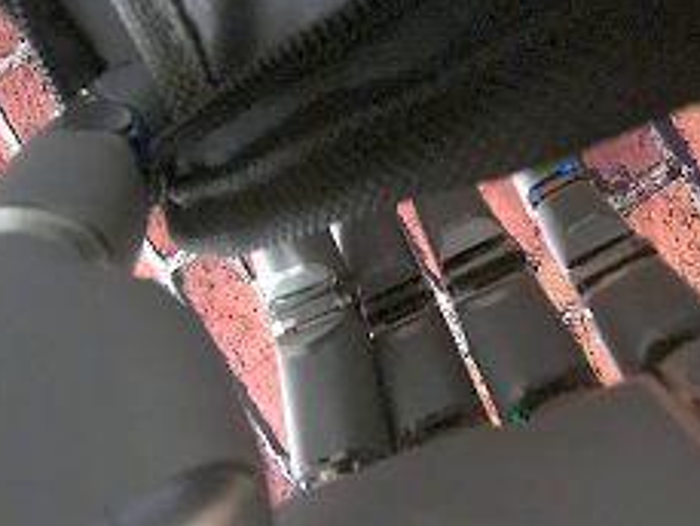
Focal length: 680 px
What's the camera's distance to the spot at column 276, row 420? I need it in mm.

About 624 mm.

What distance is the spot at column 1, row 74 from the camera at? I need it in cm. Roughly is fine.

About 65 cm.

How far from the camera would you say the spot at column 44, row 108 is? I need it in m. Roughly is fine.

About 0.64 m.

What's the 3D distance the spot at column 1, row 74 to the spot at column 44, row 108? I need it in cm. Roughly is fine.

About 6 cm.

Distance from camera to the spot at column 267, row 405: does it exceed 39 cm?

Yes.

